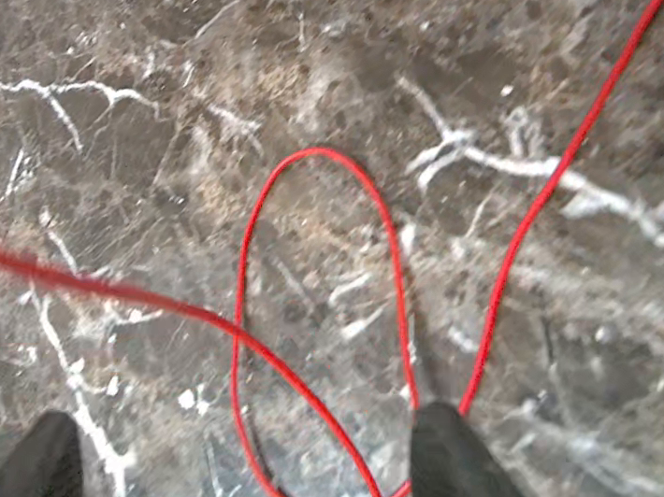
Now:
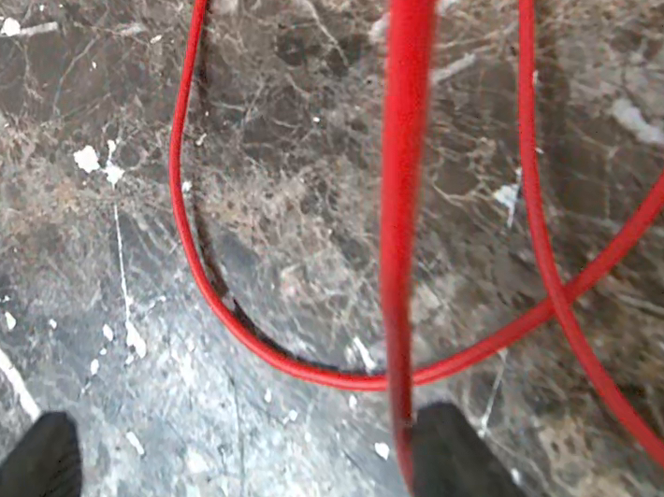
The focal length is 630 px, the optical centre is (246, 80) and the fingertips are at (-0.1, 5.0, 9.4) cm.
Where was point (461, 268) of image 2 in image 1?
[391, 440]
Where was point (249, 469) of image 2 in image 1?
out of view
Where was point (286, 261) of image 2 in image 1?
[302, 450]
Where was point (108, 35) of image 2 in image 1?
[192, 315]
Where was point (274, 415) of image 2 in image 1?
out of view
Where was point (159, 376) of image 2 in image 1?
out of view
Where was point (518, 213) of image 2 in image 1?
[412, 401]
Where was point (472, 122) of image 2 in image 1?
[385, 349]
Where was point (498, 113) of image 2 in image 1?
[397, 342]
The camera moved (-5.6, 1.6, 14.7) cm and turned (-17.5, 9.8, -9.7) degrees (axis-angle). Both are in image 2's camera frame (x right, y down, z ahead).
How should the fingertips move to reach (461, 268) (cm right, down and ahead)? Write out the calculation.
Match in image 1: (391, 440)
Lens distortion: small
Without the rotation = (391, 440) rotated by (17.5, -9.8, 9.7) degrees = (231, 221)
Disparity in x = 231 − 461 = -230 px
Pixels from centre = 231 − 246 = -15 px
Depth = (focal length × move right − pixels from centre × move ahead) / disparity = (630 × (-5.6) − (-15) × 14.7) / (-230) = (-3528 − (-220.5)) / (-230) = -3307.5 / (-230) = 14.4 cm
Right of the camera ≈ 4.9 cm
Down from the camera ≈ 4.0 cm
From the fingertips = (right, down, depth) − fingertips = (4.9, 4.0, 14.4) − (-0.1, 5.0, 9.4) = (5.0, -1.0, 5.0) cm
If I closed now, would that point be between the fingertips? no
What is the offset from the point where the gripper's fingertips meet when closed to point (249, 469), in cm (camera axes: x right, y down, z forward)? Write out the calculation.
Match in image 1: out of view, so can't triangulate
Estimated depth ≈ 16.4 cm
Right of the camera ≈ 0.1 cm
Down from the camera ≈ 9.5 cm
From the fingertips = (right, down, depth) − fingertips = (0.1, 9.5, 16.4) − (-0.1, 5.0, 9.4) = (0.2, 4.5, 7.0) cm
If I closed now, would that point be between the fingertips? no
